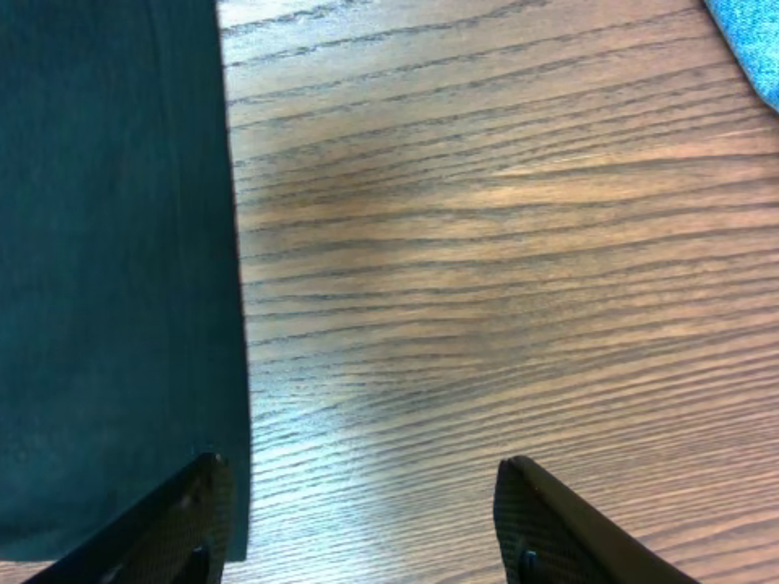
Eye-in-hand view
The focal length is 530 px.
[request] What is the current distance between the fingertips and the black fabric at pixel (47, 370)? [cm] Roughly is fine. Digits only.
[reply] 14
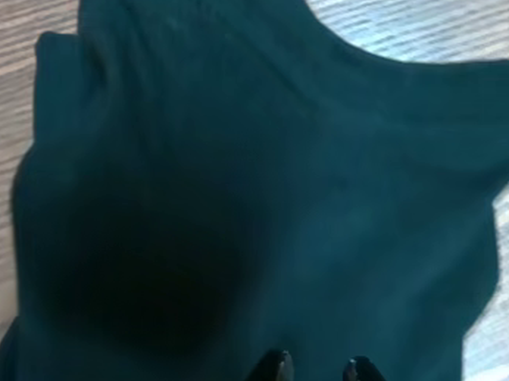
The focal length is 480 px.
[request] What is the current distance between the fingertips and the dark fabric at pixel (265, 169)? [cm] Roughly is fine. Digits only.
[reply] 14
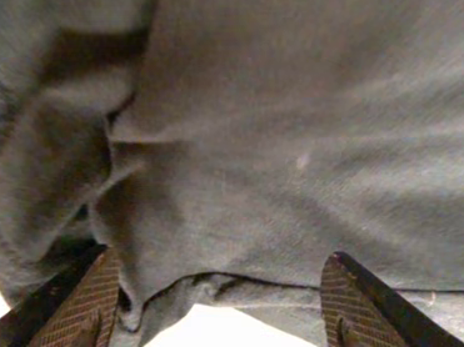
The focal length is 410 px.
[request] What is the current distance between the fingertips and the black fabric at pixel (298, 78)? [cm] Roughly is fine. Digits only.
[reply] 6
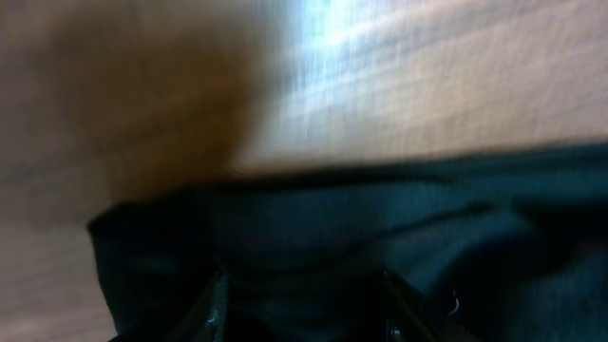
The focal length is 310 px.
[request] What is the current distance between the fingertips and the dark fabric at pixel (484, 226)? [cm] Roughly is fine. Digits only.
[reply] 8
